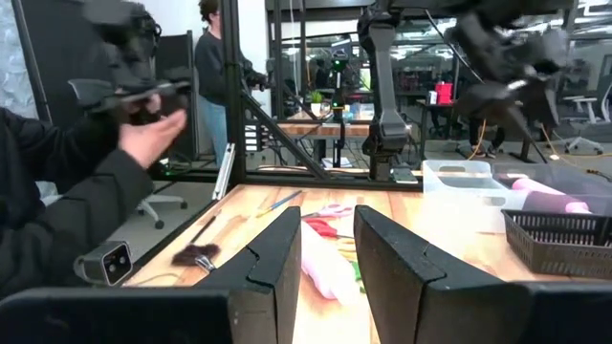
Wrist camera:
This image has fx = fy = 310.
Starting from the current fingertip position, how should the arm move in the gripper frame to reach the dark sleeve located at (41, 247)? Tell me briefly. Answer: 12.0 in left, 5.7 in down and 7.7 in forward from the fingertips.
